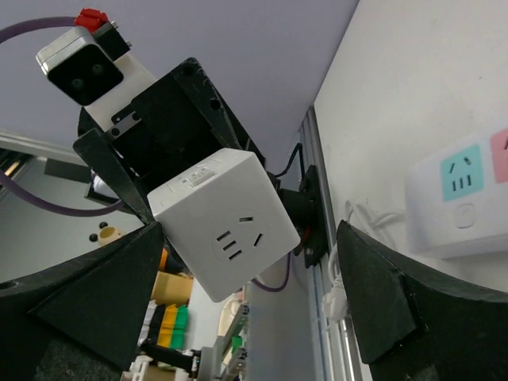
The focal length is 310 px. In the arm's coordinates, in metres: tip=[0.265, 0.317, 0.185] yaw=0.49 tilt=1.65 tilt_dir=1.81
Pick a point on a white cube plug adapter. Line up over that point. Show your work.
White cube plug adapter: pixel (221, 213)
Where the gripper would land: (249, 227)
Offset right in the image ≈ -0.002 m
Offset up in the image ≈ 0.008 m
Image right, in the arm's axes = (cos(yaw), sin(yaw)) = (cos(0.49), sin(0.49)) = (0.882, 0.471)
Image up, in the arm's axes = (-sin(yaw), cos(yaw)) = (-0.471, 0.882)
Move = offset right × image right + offset up × image up = -0.002 × (0.882, 0.471) + 0.008 × (-0.471, 0.882) = (-0.006, 0.006) m
Target = tip + move = (0.265, 0.317) + (-0.006, 0.006) = (0.259, 0.323) m
Distance to move = √((-0.006)² + 0.006²) = 0.008 m
Lined up to begin with (within 0.02 m)? 0.008 < 0.02, so yes
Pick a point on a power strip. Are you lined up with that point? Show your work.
Power strip: pixel (456, 188)
Where the gripper would land: (249, 227)
Offset right in the image ≈ 0.021 m
Offset up in the image ≈ 0.068 m
Image right, in the arm's axes = (cos(yaw), sin(yaw)) = (cos(0.49), sin(0.49)) = (0.882, 0.471)
Image up, in the arm's axes = (-sin(yaw), cos(yaw)) = (-0.471, 0.882)
Move = offset right × image right + offset up × image up = 0.021 × (0.882, 0.471) + 0.068 × (-0.471, 0.882) = (-0.014, 0.070) m
Target = tip + move = (0.265, 0.317) + (-0.014, 0.070) = (0.251, 0.387) m
Distance to move = √((-0.014)² + 0.070²) = 0.071 m
Lined up (within 0.02 m)? 0.071 ≥ 0.02, so no
